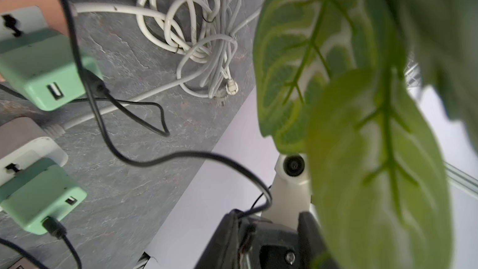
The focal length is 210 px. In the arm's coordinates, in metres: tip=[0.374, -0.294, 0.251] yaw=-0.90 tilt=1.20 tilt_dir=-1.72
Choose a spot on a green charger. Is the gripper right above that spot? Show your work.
Green charger: at (34, 60)
Where the gripper would land: left of the picture
Error right in the picture ≈ 0.001 m
Error up in the picture ≈ -0.006 m
Picture right, in the arm's axes = (cos(yaw), sin(yaw)) = (cos(-0.90), sin(-0.90)) = (0.622, -0.783)
Picture up, in the arm's axes = (-sin(yaw), cos(yaw)) = (0.783, 0.622)
Move = error right × picture right + error up × picture up = 0.001 × (0.622, -0.783) + (-0.006) × (0.783, 0.622) = (-0.004, -0.005) m
Goal = tip + move = (0.374, -0.294) + (-0.004, -0.005) = (0.370, -0.299) m
Length of the move = √((-0.004)² + (-0.005)²) = 0.006 m
Lined up (within 0.02 m)? 0.006 < 0.02, so yes
